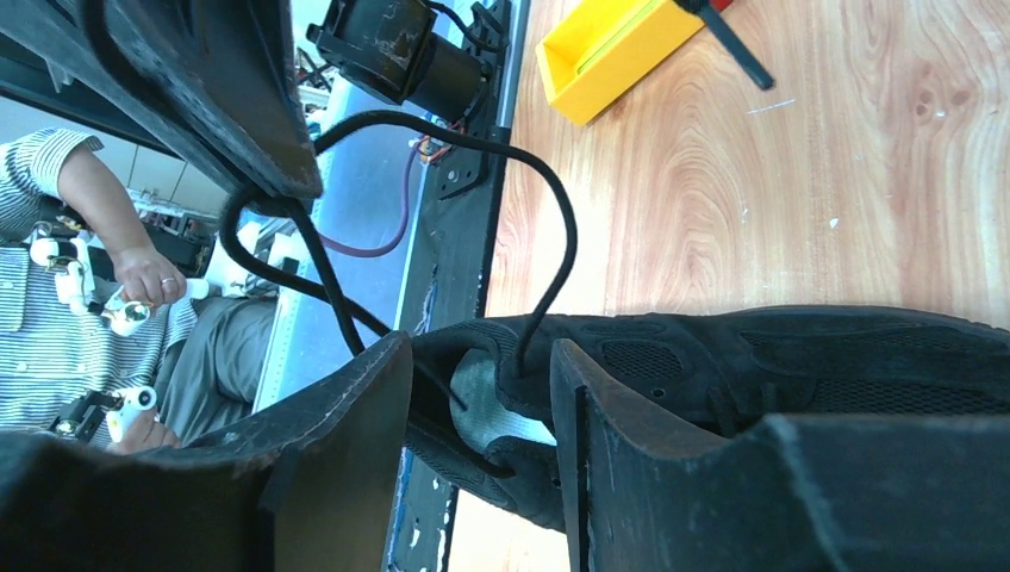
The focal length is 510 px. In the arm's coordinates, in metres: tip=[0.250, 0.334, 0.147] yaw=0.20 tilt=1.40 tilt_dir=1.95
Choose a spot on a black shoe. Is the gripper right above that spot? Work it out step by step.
Black shoe: at (727, 368)
Where the gripper would land: (710, 409)
Error right in the picture ≈ 0.044 m
Error up in the picture ≈ -0.005 m (measured parallel to the ground, though from here the point appears above the landing spot)
Picture right, in the arm's axes = (cos(yaw), sin(yaw)) = (cos(0.20), sin(0.20)) = (0.980, 0.199)
Picture up, in the arm's axes = (-sin(yaw), cos(yaw)) = (-0.199, 0.980)
Move = error right · picture right + error up · picture up = 0.044 · (0.980, 0.199) + (-0.005) · (-0.199, 0.980) = (0.044, 0.004) m
New position = tip + move = (0.250, 0.334) + (0.044, 0.004) = (0.294, 0.338) m
Distance to move = √(0.044² + 0.004²) = 0.044 m
Lined up (within 0.02 m)? 0.044 ≥ 0.02, so no
